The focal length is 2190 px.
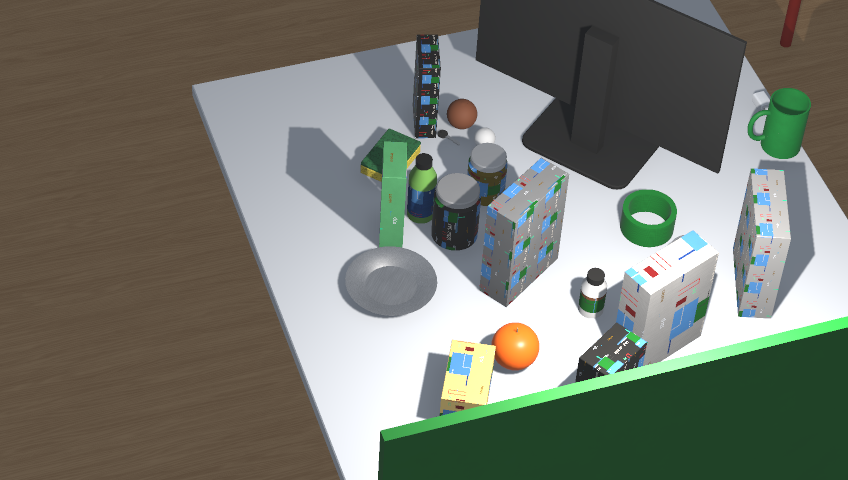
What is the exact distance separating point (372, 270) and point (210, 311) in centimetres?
93.8

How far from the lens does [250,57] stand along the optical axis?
17.070ft

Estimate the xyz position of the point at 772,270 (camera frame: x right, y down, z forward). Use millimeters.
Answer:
(587, 51, 3692)

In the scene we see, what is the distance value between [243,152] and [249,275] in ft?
2.577

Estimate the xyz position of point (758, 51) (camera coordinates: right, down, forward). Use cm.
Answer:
(80.8, -45.5, 529.9)

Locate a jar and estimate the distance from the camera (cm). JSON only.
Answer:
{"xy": [456, 212], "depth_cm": 377.8}

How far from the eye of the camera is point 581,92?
3938mm

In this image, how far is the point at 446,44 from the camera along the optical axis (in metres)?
4.215

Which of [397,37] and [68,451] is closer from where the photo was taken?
[68,451]

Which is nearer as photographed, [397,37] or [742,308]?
[742,308]

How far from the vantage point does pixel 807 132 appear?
201.51 inches

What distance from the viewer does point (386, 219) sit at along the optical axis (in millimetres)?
3797

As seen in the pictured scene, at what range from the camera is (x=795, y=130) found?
399.4cm

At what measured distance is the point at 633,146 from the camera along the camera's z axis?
4.038m

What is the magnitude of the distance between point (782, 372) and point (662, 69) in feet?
2.334

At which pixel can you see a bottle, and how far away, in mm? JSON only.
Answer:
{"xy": [593, 294], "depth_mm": 3720}

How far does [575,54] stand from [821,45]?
156.7 cm

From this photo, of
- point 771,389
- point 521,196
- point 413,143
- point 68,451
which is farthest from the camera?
point 68,451

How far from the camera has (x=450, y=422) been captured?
3.150 metres
